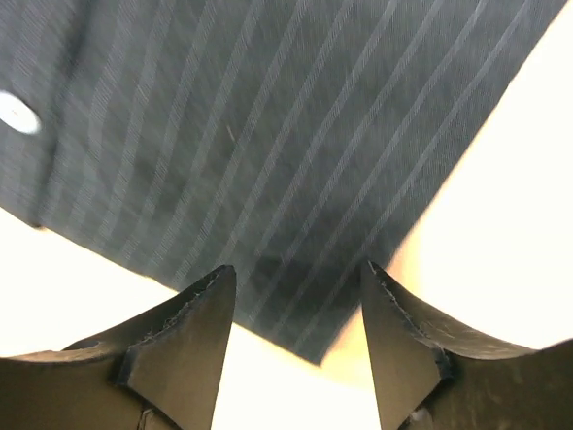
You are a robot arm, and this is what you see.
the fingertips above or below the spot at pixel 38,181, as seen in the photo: below
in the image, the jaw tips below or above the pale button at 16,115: below
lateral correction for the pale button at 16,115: left 11.4 cm
